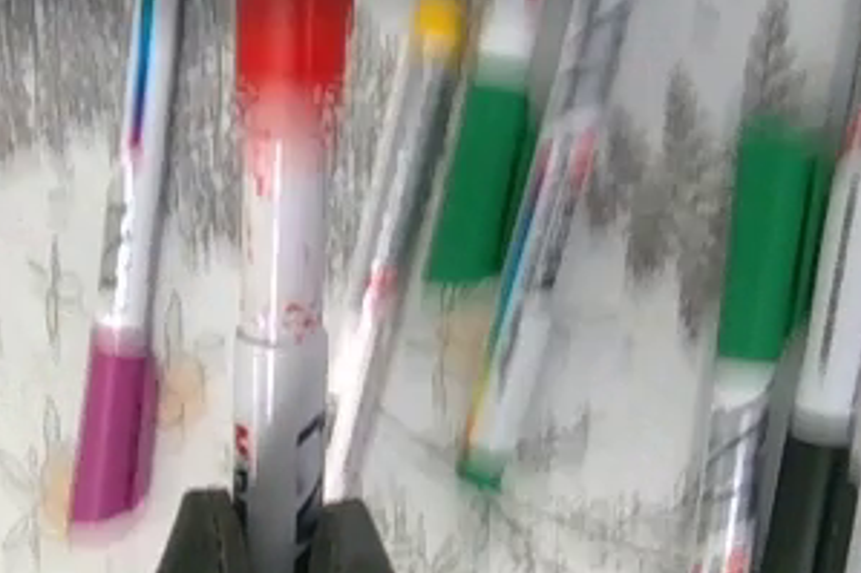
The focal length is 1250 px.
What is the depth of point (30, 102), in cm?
26.1
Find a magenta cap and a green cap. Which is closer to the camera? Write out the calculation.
Magenta cap: at (116, 416), depth ≈ 25.3 cm
Green cap: at (778, 177), depth ≈ 20.6 cm
Comparison: 20.6 < 25.3
Closer to the camera: green cap
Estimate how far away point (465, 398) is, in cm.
23.9
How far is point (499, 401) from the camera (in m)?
0.226
